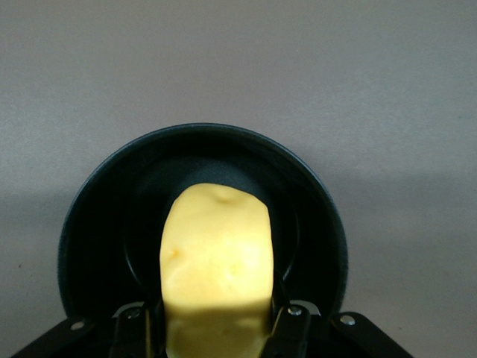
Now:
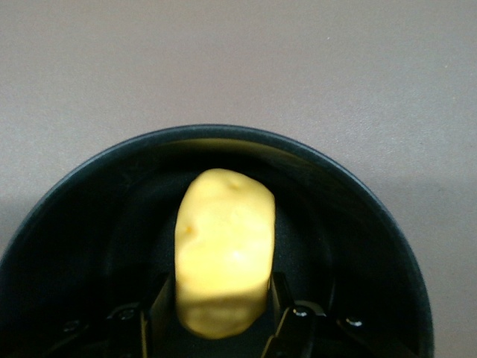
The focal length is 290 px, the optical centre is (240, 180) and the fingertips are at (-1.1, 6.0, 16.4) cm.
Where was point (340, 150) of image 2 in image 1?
[305, 139]
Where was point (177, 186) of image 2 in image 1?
[175, 170]
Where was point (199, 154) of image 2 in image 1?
[194, 143]
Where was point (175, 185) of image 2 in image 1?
[173, 170]
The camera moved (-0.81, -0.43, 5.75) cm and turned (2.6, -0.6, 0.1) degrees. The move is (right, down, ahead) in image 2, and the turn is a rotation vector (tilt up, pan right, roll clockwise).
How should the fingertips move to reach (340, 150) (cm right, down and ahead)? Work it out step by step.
Same point in image 1: (305, 139)
Lens distortion: small
Corrected for the turn = (305, 139) rotated by (-2.6, 0.6, -0.1) degrees = (308, 152)
Shift in x = 308 - 340 = -32 px
Pixels from centre = 308 - 240 = 68 px
Depth = (focal length * move right - pixels from centre * move ahead) / shift = (290 * (-0.81) - 68 * 5.75) / (-32) = (-234.9 - 391) / (-32) = -625.9 / (-32) = 19.6 cm
Right of the camera = (x - centre x) * depth / focal length = (340 - 240) * 19.6 / 290 = 6.8 cm
Down from the camera = (y - centre y) * depth / focal length = (150 - 180) * 19.6 / 290 = -2.0 cm
Offset = (right, down, depth) - fingertips = (6.8, -2.0, 19.6) - (-1.1, 6.0, 16.4) = (7.9, -8.0, 3.2) cm
Between the fingers? no
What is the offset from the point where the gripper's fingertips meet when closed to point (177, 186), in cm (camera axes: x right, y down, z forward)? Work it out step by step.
Same point in image 1: (175, 170)
Lens distortion: small
Corrected for the turn = (175, 170) rotated by (-2.6, 0.6, -0.1) degrees = (178, 183)
Shift in y = 183 - 186 = -3 px, too small to triangulate
Depth by eye ≈ 17.6 cm
Right of the camera = (x - centre x) * depth / focal length = (177 - 240) * 17.6 / 290 = -3.8 cm
Down from the camera = (y - centre y) * depth / focal length = (186 - 180) * 17.6 / 290 = 0.4 cm
Offset = (right, down, depth) - fingertips = (-3.8, 0.4, 17.6) - (-1.1, 6.0, 16.4) = (-2.7, -5.6, 1.2) cm
Between the fingers? no
